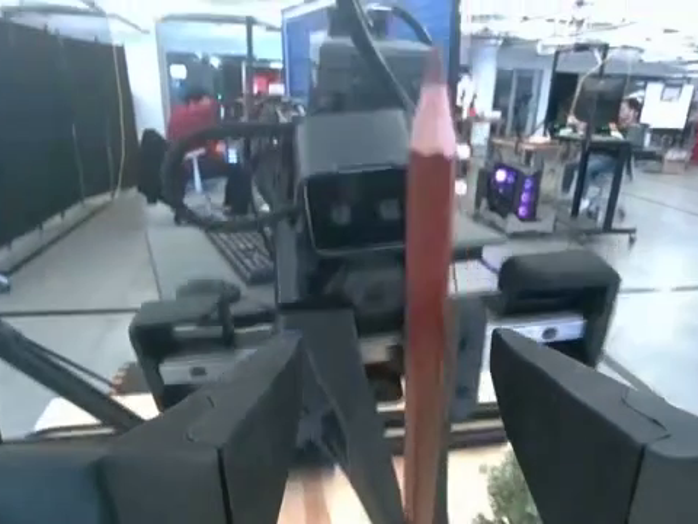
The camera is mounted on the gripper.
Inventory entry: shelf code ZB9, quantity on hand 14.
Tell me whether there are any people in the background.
Yes, there are.
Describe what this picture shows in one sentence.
A reddish pencil stands upright between two dark gripper fingers, with robotic equipment behind it and people working in a large, bright indoor space.
Looking at this photo, is point column 438, row 425 farther from the camera than point column 342, row 489? (Y/N)
N.
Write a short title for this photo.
Pencil in a Robot Workspace
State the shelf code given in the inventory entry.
ZB9
